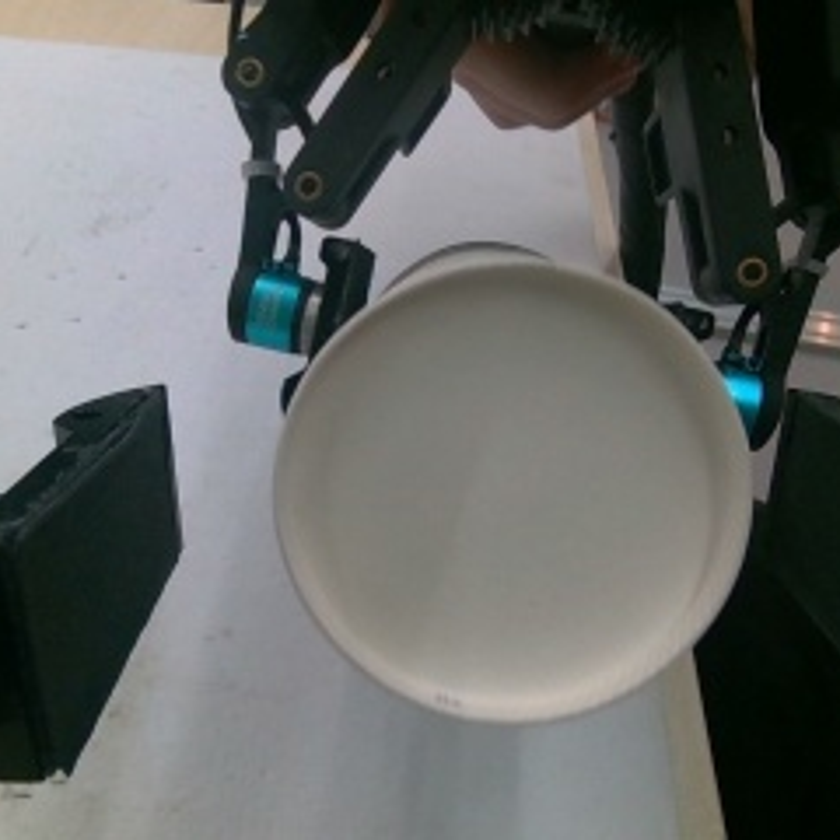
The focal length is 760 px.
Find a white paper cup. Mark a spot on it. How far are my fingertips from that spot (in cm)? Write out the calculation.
Where the fingertips would meet: at (467, 469), depth ≈ 11.4 cm
White paper cup: at (512, 477), depth ≈ 8.2 cm
Forward = object depth − fingertip depth = 8.2 − 11.4 = -3.2 cm
Right of the fingertips ≈ 0.2 cm
Down from the fingertips ≈ -0.1 cm
Distance = √(forward² + right² + down²) = √((-3.2)² + 0.2² + (-0.1)²) = 3.2 cm
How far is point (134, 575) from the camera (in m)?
0.09
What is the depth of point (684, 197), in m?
0.14
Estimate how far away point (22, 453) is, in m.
0.24
